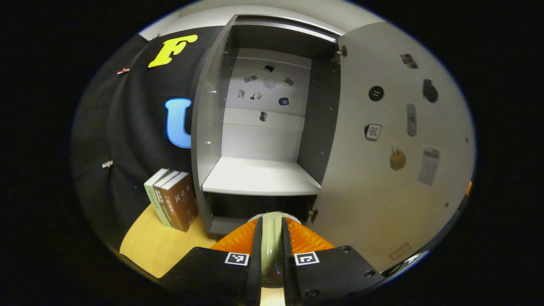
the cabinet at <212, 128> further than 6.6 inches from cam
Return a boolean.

true

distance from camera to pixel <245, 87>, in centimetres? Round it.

approx. 52 centimetres

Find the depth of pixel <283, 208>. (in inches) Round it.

approx. 22 inches

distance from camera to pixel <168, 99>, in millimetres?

approx. 549 millimetres

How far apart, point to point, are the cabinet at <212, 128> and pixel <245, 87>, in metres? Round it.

approx. 0.28 metres

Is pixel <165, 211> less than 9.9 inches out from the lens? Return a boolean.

false

